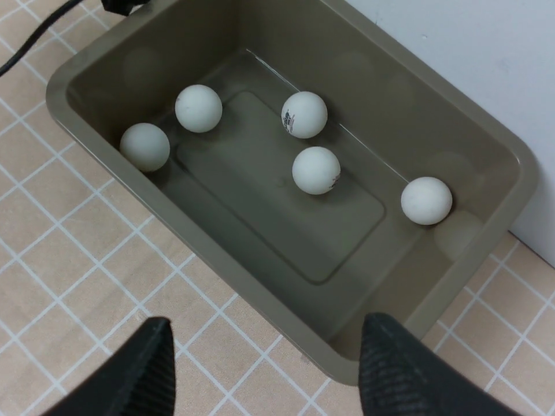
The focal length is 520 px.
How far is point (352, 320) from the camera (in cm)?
41.7
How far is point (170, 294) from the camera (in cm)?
41.2
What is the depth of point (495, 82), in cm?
37.6
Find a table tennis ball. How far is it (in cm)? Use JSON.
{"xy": [316, 166], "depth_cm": 42.8}
